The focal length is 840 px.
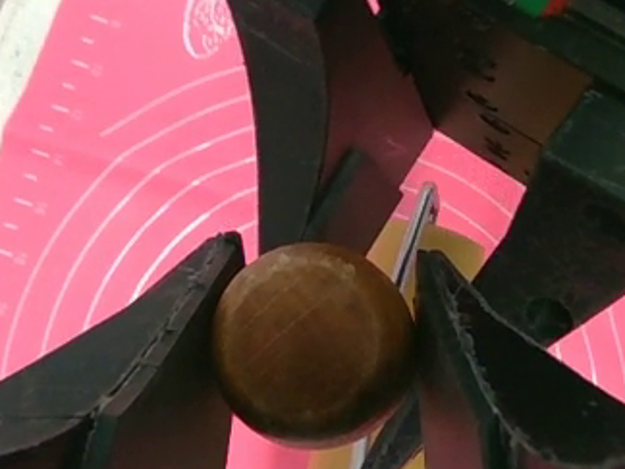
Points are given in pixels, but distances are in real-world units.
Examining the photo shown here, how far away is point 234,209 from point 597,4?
0.22 m

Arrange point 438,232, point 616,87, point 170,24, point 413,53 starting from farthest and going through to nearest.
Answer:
point 170,24 → point 438,232 → point 413,53 → point 616,87

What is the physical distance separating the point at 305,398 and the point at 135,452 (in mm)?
33

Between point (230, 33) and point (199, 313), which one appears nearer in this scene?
point (199, 313)

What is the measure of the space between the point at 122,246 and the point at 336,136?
0.597 feet

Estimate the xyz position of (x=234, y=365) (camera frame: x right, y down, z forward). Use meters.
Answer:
(-0.010, 0.017, 0.112)

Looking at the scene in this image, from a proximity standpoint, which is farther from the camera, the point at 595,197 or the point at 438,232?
the point at 438,232

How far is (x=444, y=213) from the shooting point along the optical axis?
1.054 feet

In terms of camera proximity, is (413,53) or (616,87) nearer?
(616,87)

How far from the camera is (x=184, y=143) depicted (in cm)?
31.9

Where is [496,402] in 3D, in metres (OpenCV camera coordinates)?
(0.018, 0.016, 0.080)

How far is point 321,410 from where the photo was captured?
0.11 metres

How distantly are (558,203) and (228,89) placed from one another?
0.23m

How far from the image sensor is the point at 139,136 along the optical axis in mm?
318

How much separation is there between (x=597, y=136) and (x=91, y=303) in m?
0.24

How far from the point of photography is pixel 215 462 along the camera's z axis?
12.2 centimetres

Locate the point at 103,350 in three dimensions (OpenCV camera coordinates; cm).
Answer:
(-2.3, 1.3, 9.7)

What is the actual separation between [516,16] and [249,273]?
50mm

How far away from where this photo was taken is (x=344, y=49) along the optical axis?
0.430ft

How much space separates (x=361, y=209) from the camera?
17.9 cm

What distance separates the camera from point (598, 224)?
4.49 inches

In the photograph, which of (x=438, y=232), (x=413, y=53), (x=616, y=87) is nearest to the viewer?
(x=616, y=87)

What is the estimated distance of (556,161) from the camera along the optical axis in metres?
0.11
